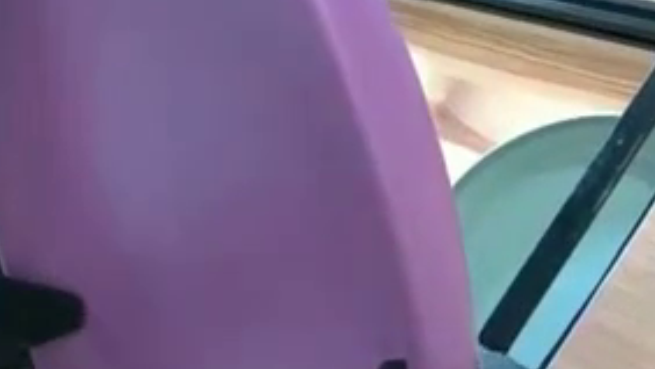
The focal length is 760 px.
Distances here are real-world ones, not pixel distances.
The Euclidean distance from pixel (605,316) to pixel (523,295) measures 4 cm.
Relative to the camera, pixel (87,319) sits at a depth of 21 cm.
The depth of pixel (523,295) is 20 cm.
Pixel (87,319) and pixel (614,12) sit about 36 cm from each other.
The estimated depth of pixel (614,12) from the camera is 45 cm.
Between pixel (481,89) and pixel (605,316), the nearer to the camera turns out to be pixel (605,316).
